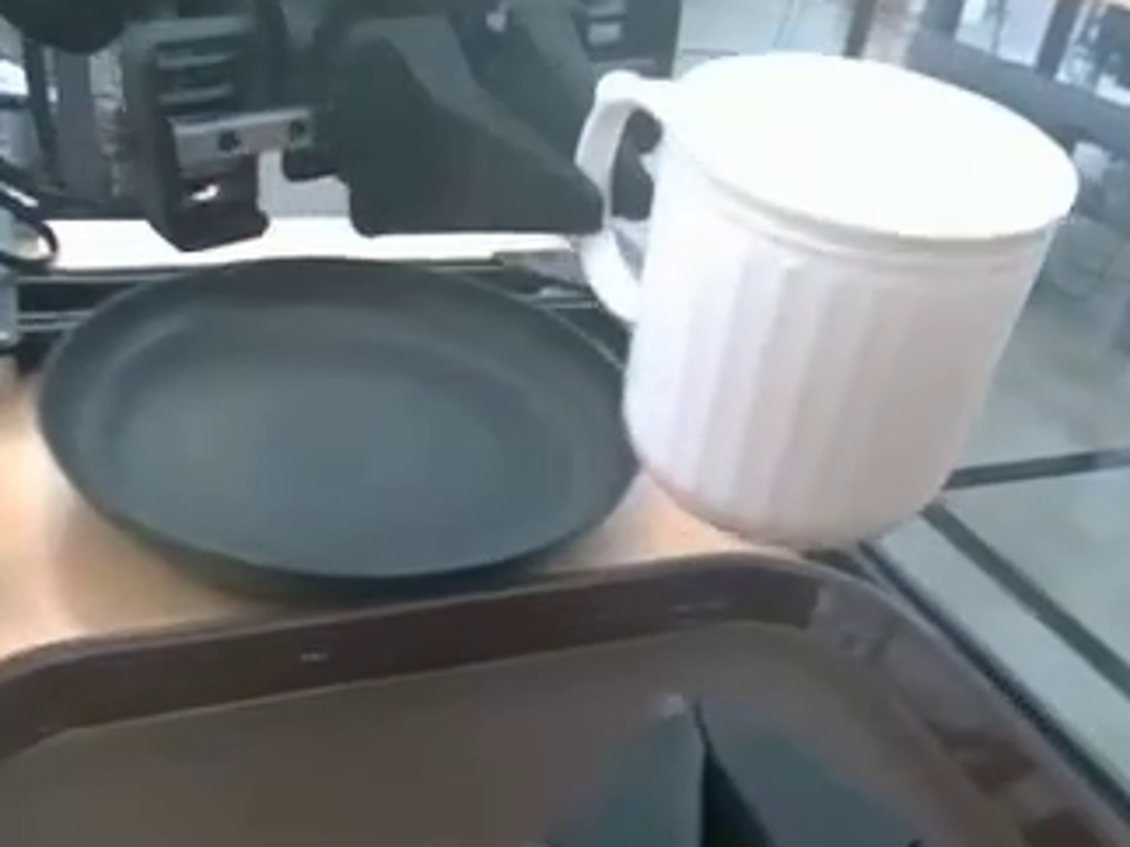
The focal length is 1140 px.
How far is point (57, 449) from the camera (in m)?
0.425
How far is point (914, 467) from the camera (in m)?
0.252
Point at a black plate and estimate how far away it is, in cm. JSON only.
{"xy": [330, 418], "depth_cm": 52.6}
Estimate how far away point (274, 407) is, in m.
0.522
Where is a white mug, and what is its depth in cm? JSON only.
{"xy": [858, 190], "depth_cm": 22.4}
